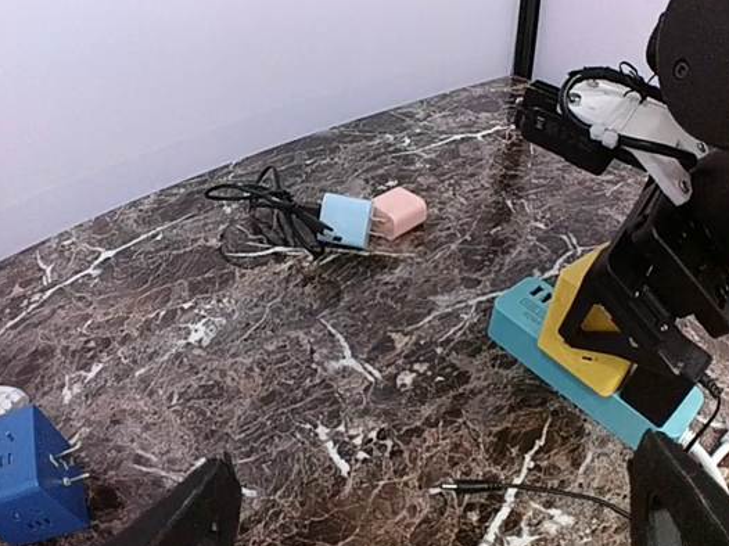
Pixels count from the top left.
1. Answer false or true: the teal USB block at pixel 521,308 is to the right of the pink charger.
true
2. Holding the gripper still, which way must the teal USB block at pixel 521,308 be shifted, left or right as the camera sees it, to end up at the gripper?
left
